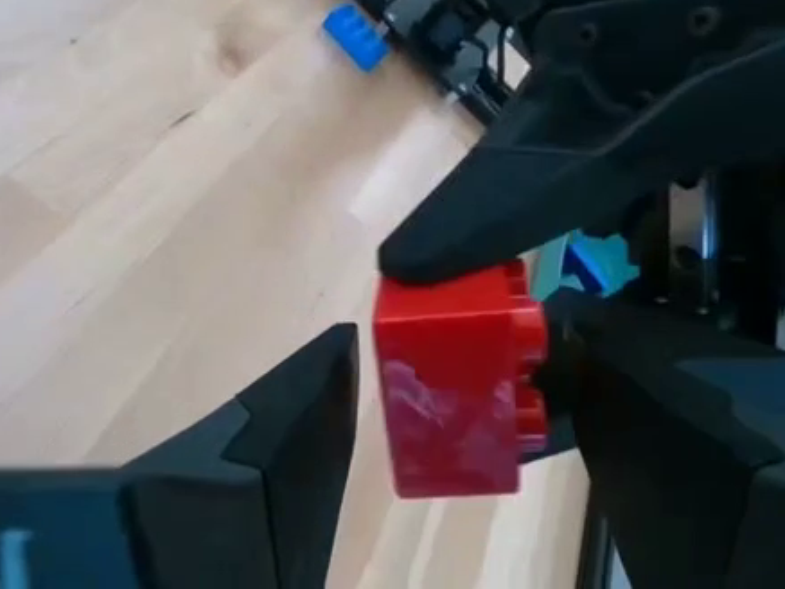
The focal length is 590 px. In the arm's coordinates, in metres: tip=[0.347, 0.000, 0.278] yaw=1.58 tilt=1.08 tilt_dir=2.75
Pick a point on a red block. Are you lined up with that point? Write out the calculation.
Red block: pixel (458, 329)
Going straight down, the gripper lands at: (89, 542)
Error right in the image: about -0.018 m, after correcting for the viewing angle (in raw pixels, the point is right of the landing spot)
Error up in the image: about -0.008 m, after correcting for the viewing angle (in raw pixels, the point is above the landing spot)
Image right, in the arm's axes = (cos(yaw), sin(yaw)) = (cos(1.58), sin(1.58)) = (-0.009, 1.000)
Image up, in the arm's axes = (-sin(yaw), cos(yaw)) = (-1.000, -0.009)
Move = error right * image right + error up * image up = -0.018 * (-0.009, 1.000) + (-0.008) * (-1.000, -0.009) = (0.008, -0.018) m
Target = tip + move = (0.347, 0.000) + (0.008, -0.018) = (0.355, -0.018) m
Length of the move = sqrt(0.008^2 + (-0.018)^2) = 0.01970 m
Lined up (within 0.02 m)? 0.01970 < 0.02, so yes
